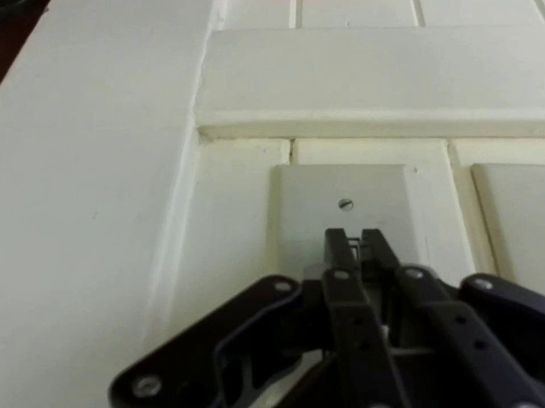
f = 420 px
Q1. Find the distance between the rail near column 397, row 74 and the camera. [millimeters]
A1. 221

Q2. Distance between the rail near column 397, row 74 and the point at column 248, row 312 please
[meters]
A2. 0.166

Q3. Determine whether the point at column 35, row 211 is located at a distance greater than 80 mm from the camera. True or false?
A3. True

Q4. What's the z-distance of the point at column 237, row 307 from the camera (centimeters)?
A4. 11.0

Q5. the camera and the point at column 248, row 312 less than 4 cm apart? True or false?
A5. False

